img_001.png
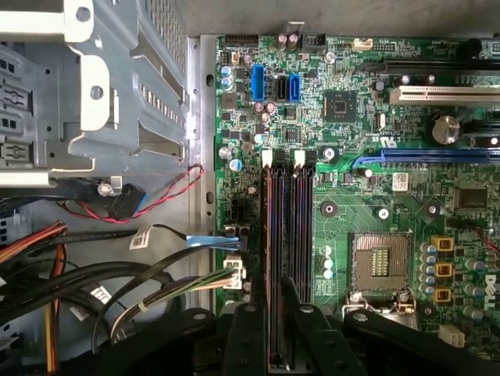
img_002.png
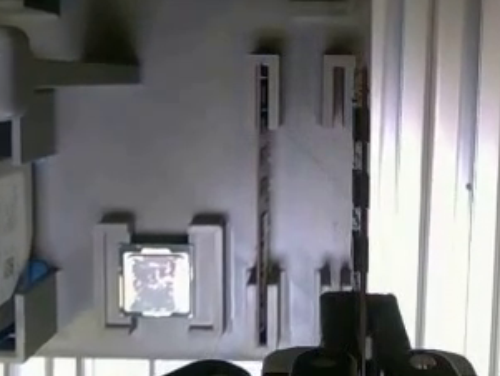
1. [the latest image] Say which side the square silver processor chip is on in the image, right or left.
left
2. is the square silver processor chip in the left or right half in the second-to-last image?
right
